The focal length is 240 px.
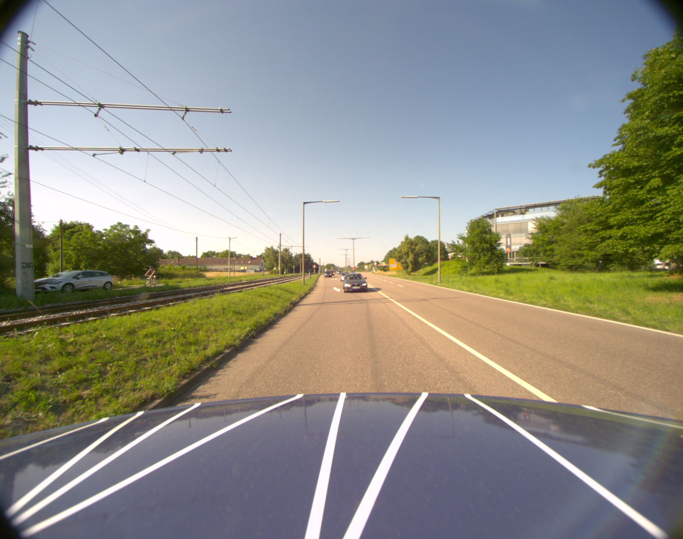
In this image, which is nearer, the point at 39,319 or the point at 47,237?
the point at 39,319

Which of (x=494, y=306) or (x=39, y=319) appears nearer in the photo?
(x=39, y=319)

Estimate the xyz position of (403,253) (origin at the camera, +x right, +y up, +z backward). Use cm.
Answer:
(1458, 361, -5633)

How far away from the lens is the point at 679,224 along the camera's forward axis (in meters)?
7.14

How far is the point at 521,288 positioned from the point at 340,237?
4096 centimetres

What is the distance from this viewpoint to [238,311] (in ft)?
25.7

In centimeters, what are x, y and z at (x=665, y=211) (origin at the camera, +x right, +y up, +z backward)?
(1061, 189, -783)

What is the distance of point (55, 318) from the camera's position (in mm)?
7397

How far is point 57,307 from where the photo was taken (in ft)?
31.2

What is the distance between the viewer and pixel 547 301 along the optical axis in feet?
33.7

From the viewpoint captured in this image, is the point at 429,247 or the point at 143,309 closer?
the point at 143,309

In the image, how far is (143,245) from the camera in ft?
117

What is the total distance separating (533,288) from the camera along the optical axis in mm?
14298

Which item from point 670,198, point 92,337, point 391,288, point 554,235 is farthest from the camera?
point 554,235

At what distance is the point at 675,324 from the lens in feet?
19.6

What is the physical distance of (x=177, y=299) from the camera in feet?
38.4

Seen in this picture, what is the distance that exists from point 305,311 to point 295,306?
5.37 ft

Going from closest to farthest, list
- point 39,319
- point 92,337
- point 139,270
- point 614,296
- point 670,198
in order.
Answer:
point 92,337
point 39,319
point 670,198
point 614,296
point 139,270

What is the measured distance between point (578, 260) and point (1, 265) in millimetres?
57808

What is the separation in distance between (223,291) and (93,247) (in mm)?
28829

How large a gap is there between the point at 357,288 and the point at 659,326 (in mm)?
14153

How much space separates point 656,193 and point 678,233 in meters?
1.85

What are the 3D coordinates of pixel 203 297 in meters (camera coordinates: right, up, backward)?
(-7.19, -1.44, -12.69)
